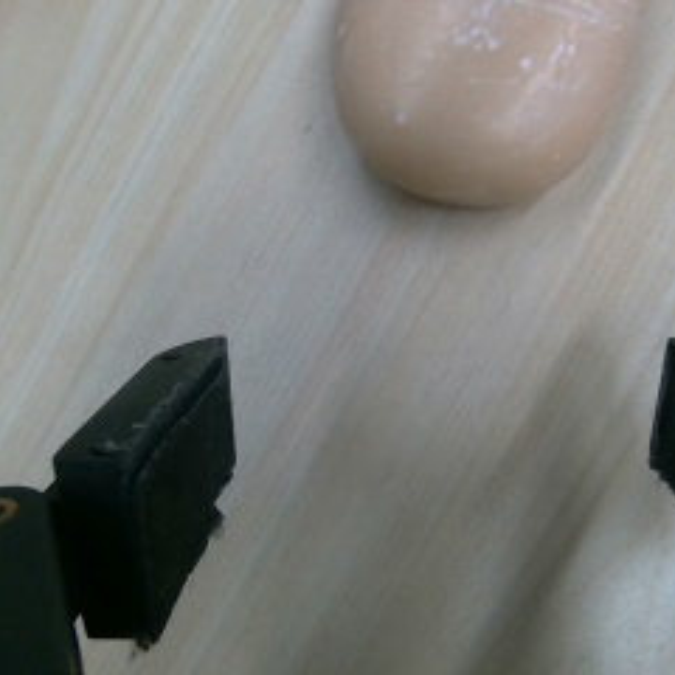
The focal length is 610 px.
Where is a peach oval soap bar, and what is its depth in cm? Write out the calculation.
Position in the image: (476, 80)
Edge pixels: (338, 102), (611, 102)
Apparent size = 611 - 338 = 273 px
True size ≈ 5.1 cm
Depth = focal length · true size / apparent size = 610 · 5.1 / 273 = 11.4 cm
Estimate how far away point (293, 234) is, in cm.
13.5
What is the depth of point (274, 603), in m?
0.127
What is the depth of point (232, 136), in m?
0.139
